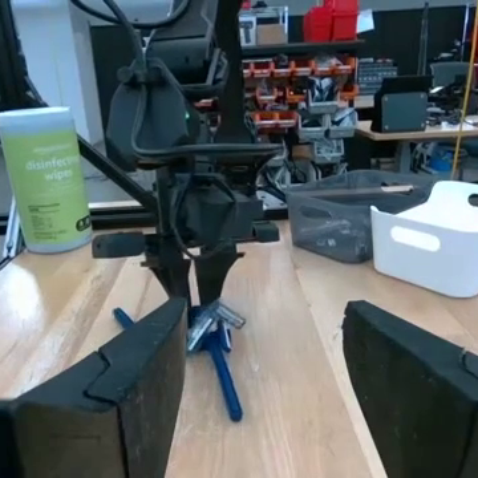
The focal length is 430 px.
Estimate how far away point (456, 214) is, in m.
0.616
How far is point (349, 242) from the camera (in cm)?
56.4
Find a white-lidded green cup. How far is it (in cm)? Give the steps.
Location: (37, 130)
Edges: (32, 109), (61, 251)
Size in the image = sqrt((61 - 32)**2 + (251 - 109)**2) = 145 px
True size ~ 20.8 cm
Distance = focal length * true size / size in the image = 430 * 20.8 / 145 = 61.7 cm
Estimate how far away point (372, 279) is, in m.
0.522
